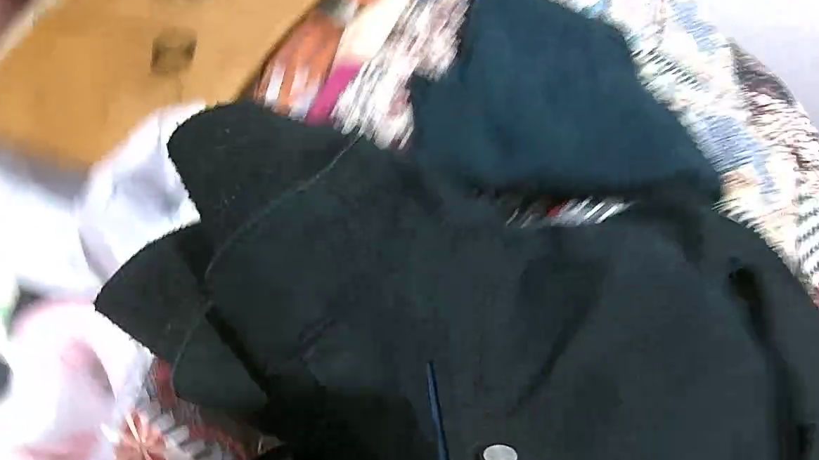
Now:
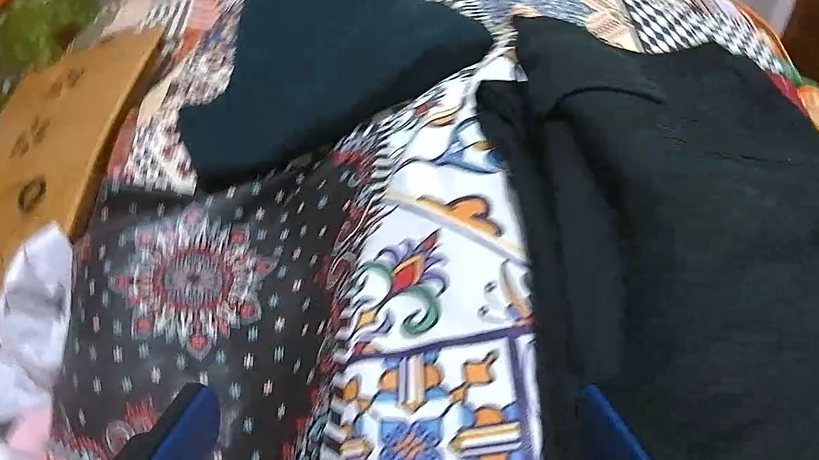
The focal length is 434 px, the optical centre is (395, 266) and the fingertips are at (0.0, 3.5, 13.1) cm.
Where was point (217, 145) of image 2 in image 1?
[449, 139]
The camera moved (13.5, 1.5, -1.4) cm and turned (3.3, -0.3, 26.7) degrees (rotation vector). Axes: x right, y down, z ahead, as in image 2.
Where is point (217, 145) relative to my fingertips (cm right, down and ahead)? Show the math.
Same point in image 1: (449, 139)
Lens distortion: too large to triangulate
Depth: about 30.5 cm
Right of the camera: about -13.7 cm
Down from the camera: about -9.4 cm
From the fingertips = (right, down, depth) - fingertips = (-13.7, -9.4, 30.5) - (0.0, 3.5, 13.1) = (-13.7, -12.9, 17.4) cm
Would the fingertips close on that exact spot? no
